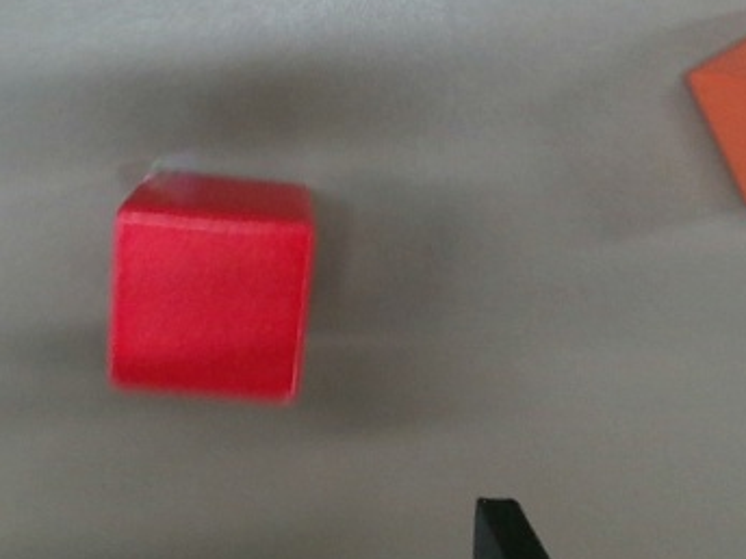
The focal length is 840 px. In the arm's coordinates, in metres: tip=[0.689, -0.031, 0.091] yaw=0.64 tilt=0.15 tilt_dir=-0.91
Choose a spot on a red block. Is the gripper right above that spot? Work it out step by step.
Red block: at (215, 250)
Going straight down, the gripper lands at: (241, 386)
Offset right in the picture ≈ -0.006 m
Offset up in the picture ≈ 0.038 m
Picture right, in the arm's axes = (cos(yaw), sin(yaw)) = (cos(0.64), sin(0.64)) = (0.802, 0.597)
Picture up, in the arm's axes = (-sin(yaw), cos(yaw)) = (-0.597, 0.802)
Move = offset right · picture right + offset up · picture up = -0.006 · (0.802, 0.597) + 0.038 · (-0.597, 0.802) = (-0.027, 0.027) m
New position = tip + move = (0.689, -0.031) + (-0.027, 0.027) = (0.662, -0.004) m
Length of the move = √((-0.027)² + 0.027²) = 0.038 m
Lined up (within 0.02 m)? 0.038 ≥ 0.02, so no
